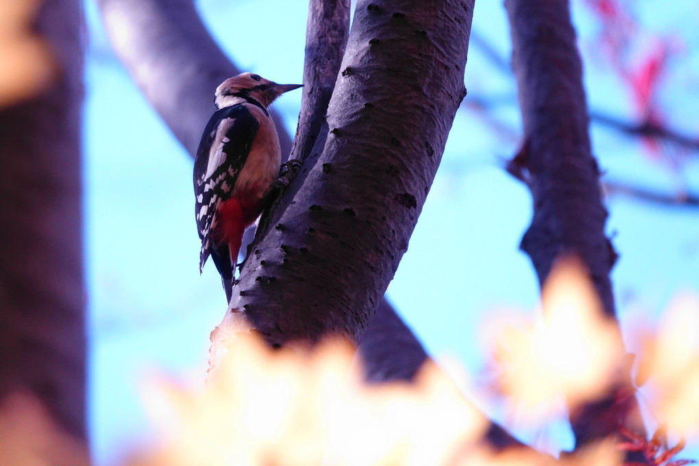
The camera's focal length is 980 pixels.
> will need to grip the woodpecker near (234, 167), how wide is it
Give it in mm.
77 millimeters
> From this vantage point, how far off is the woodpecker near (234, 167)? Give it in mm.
883 millimeters
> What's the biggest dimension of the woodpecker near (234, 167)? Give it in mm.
210 millimeters
